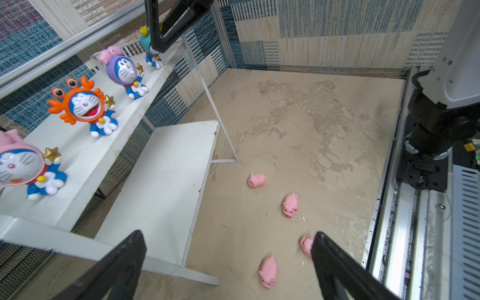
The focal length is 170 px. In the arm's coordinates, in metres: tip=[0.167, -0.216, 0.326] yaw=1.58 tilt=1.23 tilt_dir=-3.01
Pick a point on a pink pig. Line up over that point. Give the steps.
Pink pig: pixel (269, 272)
Where the gripper would land: (282, 289)
Offset right in the image ≈ -0.018 m
Offset up in the image ≈ 0.022 m
Image right, in the arm's axes = (cos(yaw), sin(yaw)) = (cos(1.58), sin(1.58)) = (-0.009, 1.000)
Image up, in the arm's axes = (-sin(yaw), cos(yaw)) = (-1.000, -0.009)
Move = offset right · image right + offset up · image up = -0.018 · (-0.009, 1.000) + 0.022 · (-1.000, -0.009) = (-0.022, -0.018) m
Goal = tip + move = (0.167, -0.216) + (-0.022, -0.018) = (0.145, -0.234) m
Length of the move = √((-0.022)² + (-0.018)²) = 0.028 m
Lined up before moving (within 0.02 m)? 0.028 ≥ 0.02, so no
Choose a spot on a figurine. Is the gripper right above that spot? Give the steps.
Figurine: pixel (122, 73)
Where the gripper would land: (282, 289)
Offset right in the image ≈ -0.098 m
Offset up in the image ≈ 0.144 m
Image right, in the arm's axes = (cos(yaw), sin(yaw)) = (cos(1.58), sin(1.58)) = (-0.009, 1.000)
Image up, in the arm's axes = (-sin(yaw), cos(yaw)) = (-1.000, -0.009)
Move = offset right · image right + offset up · image up = -0.098 · (-0.009, 1.000) + 0.144 · (-1.000, -0.009) = (-0.143, -0.099) m
Goal = tip + move = (0.167, -0.216) + (-0.143, -0.099) = (0.024, -0.315) m
Length of the move = √((-0.143)² + (-0.099)²) = 0.174 m
Lined up (within 0.02 m)? 0.174 ≥ 0.02, so no
